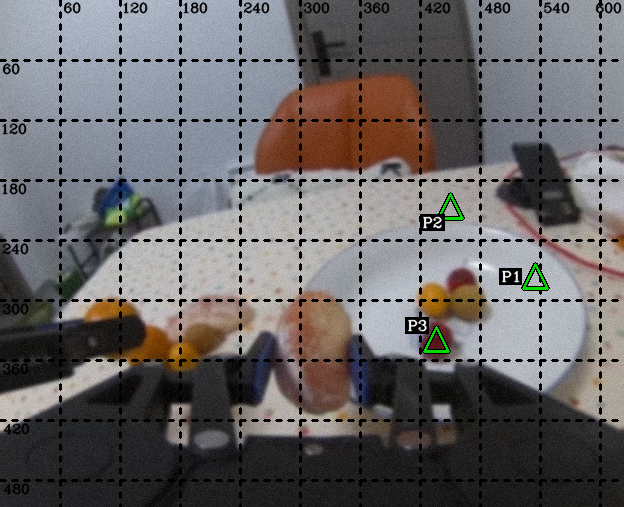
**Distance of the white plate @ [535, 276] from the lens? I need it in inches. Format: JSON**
{"answer_in": 9.0}

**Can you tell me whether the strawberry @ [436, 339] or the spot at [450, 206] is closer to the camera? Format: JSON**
{"answer": "strawberry @ [436, 339]"}

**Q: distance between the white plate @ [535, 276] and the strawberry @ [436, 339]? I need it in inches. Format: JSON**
{"answer_in": 4.1}

